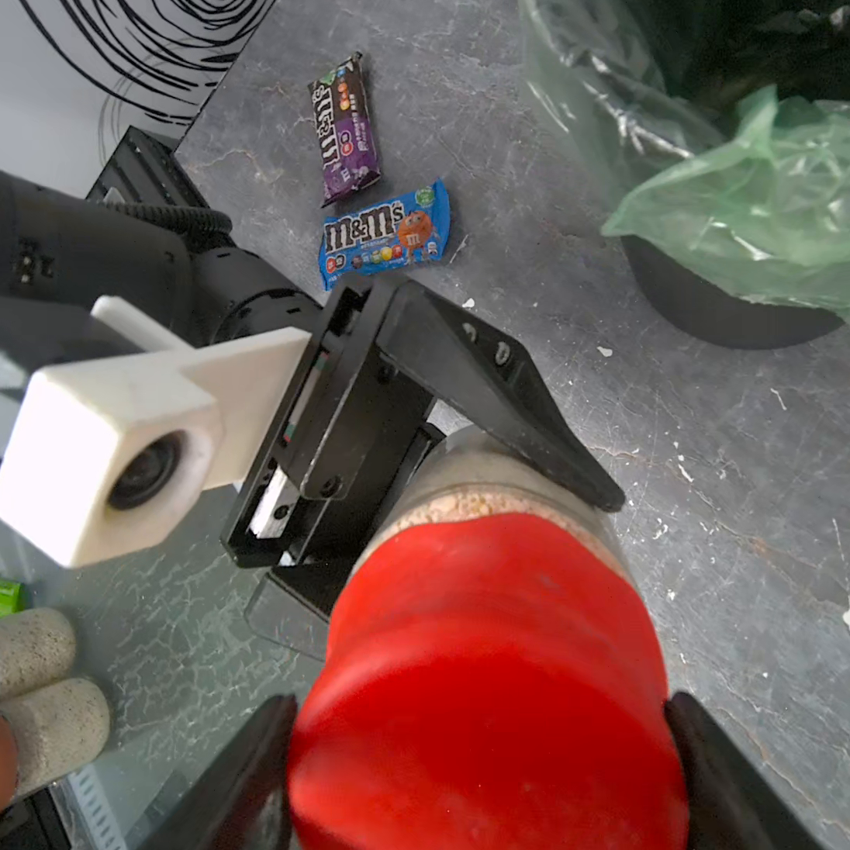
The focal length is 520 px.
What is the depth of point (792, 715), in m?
0.330
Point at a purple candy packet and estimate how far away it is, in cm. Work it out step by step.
Position in the image: (340, 100)
Opposite edges: (338, 66), (352, 193)
Size in pixels = √((352 − 338)² + (193 − 66)²) = 128 px
True size ≈ 10.8 cm
Depth = focal length × true size / size in pixels = 520 × 10.8 / 128 = 43.9 cm
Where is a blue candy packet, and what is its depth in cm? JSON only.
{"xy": [392, 236], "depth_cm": 43.5}
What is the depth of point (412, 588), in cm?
8.5
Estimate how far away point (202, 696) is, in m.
0.503
